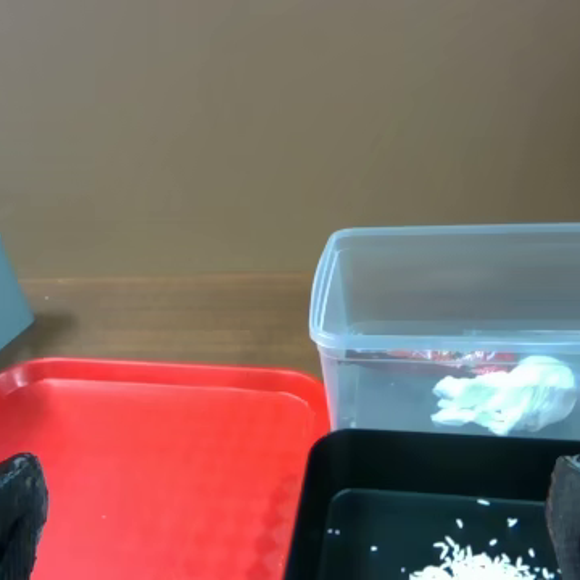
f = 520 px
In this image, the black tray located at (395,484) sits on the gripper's right.
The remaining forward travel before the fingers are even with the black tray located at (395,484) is 0.17 meters.
